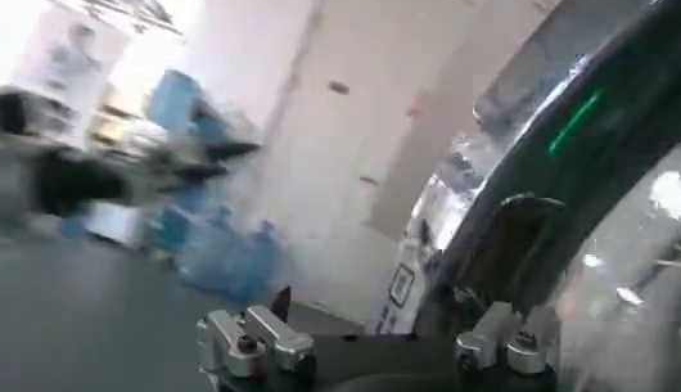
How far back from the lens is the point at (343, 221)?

327.1 cm

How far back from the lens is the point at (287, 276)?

327.7 cm

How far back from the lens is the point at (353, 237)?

325.8 cm

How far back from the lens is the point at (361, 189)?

327.6 cm

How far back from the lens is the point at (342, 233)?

326.6 cm

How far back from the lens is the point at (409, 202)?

145.3 cm

